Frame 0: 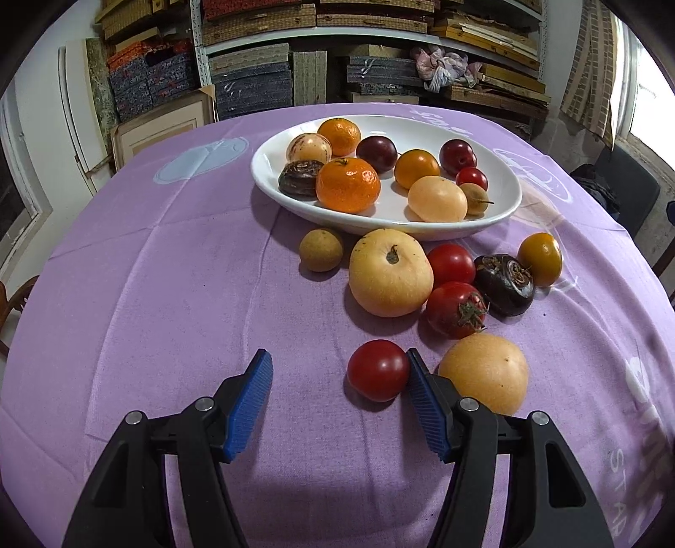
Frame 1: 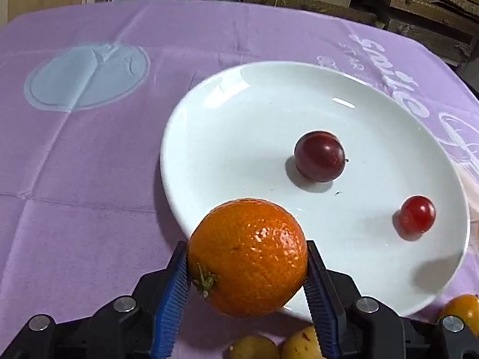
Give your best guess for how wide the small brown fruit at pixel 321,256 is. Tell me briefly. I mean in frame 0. To fit around the small brown fruit at pixel 321,256, the fingers should spread 0.027 m.
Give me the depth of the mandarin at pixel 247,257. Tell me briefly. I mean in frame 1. The mandarin at pixel 247,257 appears at a camera distance of 0.091 m.
